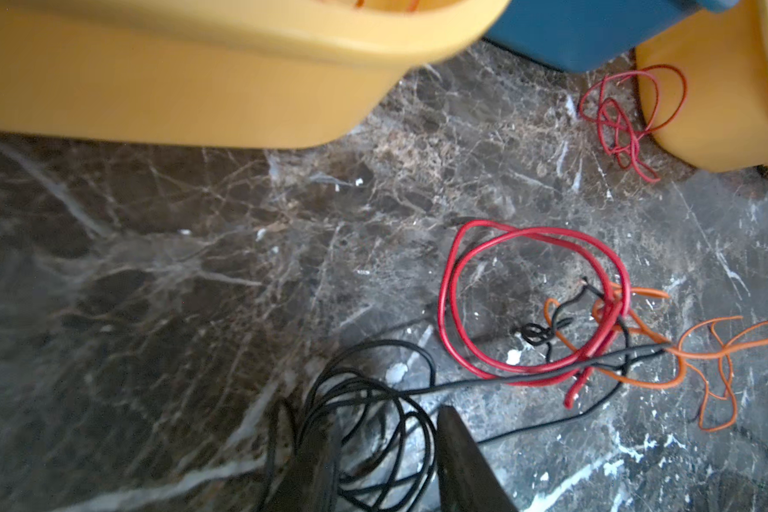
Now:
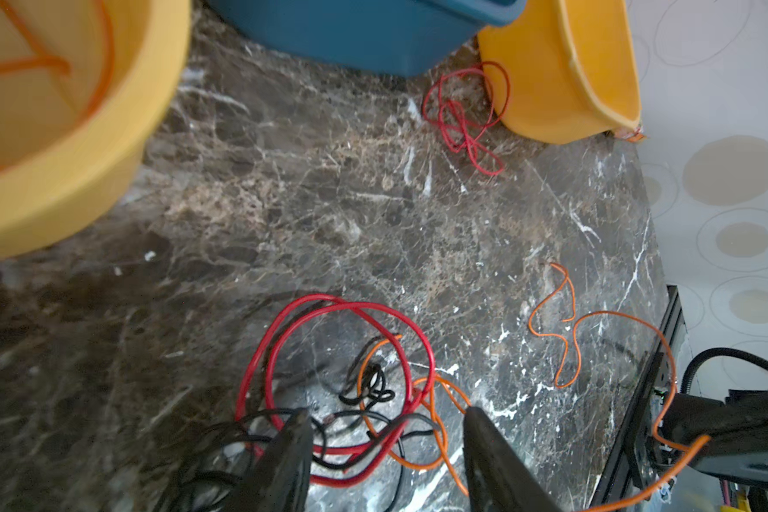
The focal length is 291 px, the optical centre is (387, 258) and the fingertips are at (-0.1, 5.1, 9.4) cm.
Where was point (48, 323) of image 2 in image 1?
[290, 215]
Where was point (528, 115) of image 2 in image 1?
[694, 128]
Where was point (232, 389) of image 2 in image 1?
[399, 320]
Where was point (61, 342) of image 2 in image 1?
[295, 233]
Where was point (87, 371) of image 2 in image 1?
[306, 264]
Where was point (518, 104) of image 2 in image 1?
[685, 115]
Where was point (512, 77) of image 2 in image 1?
[691, 80]
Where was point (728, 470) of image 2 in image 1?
out of view
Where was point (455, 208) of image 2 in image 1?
[599, 212]
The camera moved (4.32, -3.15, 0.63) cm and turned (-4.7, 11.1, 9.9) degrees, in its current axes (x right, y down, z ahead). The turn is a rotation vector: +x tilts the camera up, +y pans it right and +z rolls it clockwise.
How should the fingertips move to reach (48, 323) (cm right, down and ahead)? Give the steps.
Same point in image 1: (290, 215)
Lens distortion: small
With the camera's turn undone = (290, 215) rotated by (4.7, -11.1, -9.9) degrees = (211, 210)
Parallax in x = 211 - 48 = 163 px
Pixels from centre = 211 - 387 = -176 px
Depth = (focal length × move right - pixels from centre × move ahead) / parallax = (291 × 4.32 - (-176) × 0.63) / 163 = (1257.12 - (-110.88)) / 163 = 1368 / 163 = 8.4 cm
Right of the camera = (x - centre x) × depth / focal length = (48 - 387) × 8.4 / 291 = -9.8 cm
Down from the camera = (y - centre y) × depth / focal length = (323 - 258) × 8.4 / 291 = 1.9 cm
Offset = (right, down, depth) - fingertips = (-9.8, 1.9, 8.4) - (-0.1, 5.1, 9.4) = (-9.7, -3.2, -1.0) cm
Would closing now pinch that exact spot? no
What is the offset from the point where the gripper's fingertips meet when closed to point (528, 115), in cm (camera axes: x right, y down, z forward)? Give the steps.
Same point in image 1: (694, 128)
Lens distortion: small
With the camera's turn undone = (694, 128) rotated by (4.7, -11.1, -9.9) degrees = (580, 80)
Parallax in x = 580 - 528 = 52 px
Pixels from centre = 580 - 387 = 193 px
Depth = (focal length × move right - pixels from centre × move ahead) / parallax = (291 × 4.32 - 193 × 0.63) / 52 = (1257.12 - 121.59) / 52 = 1135.53 / 52 = 21.8 cm
Right of the camera ≈ 10.6 cm
Down from the camera ≈ -10.1 cm
Offset = (right, down, depth) - fingertips = (10.6, -10.1, 21.8) - (-0.1, 5.1, 9.4) = (10.7, -15.2, 12.4) cm
Would closing now pinch that exact spot? no
